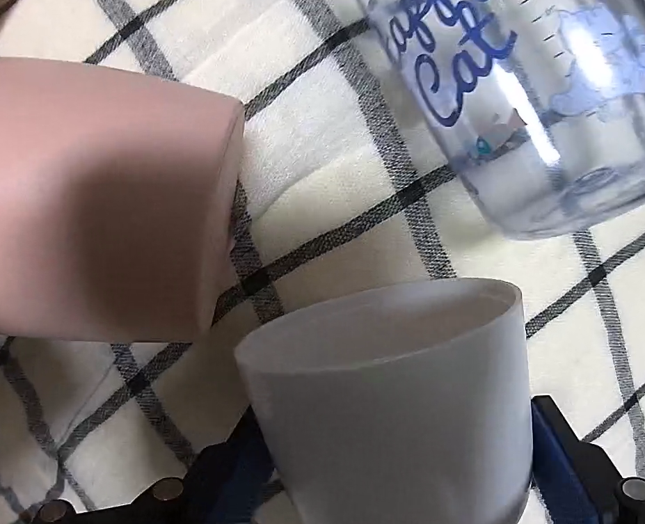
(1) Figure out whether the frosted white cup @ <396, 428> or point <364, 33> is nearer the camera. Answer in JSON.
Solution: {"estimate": "frosted white cup @ <396, 428>"}
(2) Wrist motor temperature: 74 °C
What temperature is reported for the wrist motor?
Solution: The reported wrist motor temperature is 74 °C.
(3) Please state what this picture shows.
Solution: The picture shows a white cup between the jaws of a gripper, with a pink cup and a clear printed vessel nearby on a checked cloth.
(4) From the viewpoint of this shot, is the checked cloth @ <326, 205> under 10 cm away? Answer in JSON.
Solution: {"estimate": false}
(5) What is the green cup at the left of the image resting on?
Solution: The cup at the left is pink rather than green, and it is resting on a checked cloth.
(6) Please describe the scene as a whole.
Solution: A cream cloth with dark checked lines covers the surface in view. A pink cup lies at the left, and a clear vessel with blue lettering and printed decoration is at the upper right. At the bottom, a white cup is positioned between two dark gripper jaws.
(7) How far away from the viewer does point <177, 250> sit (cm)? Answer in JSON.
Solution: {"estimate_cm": 7.8}
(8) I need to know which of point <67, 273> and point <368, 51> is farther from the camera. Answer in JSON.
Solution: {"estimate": "point <368, 51>"}
